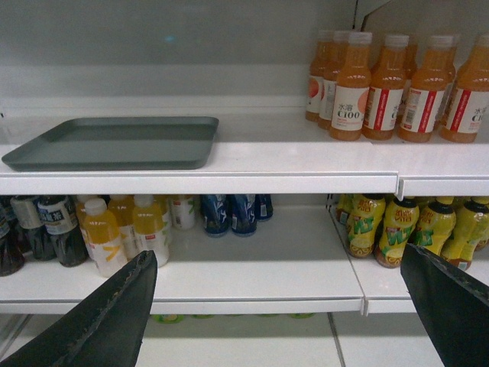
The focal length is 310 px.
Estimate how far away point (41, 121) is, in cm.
75.0
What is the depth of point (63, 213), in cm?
66.0
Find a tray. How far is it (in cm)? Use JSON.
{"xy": [92, 134], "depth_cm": 64.4}
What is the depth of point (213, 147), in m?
0.59
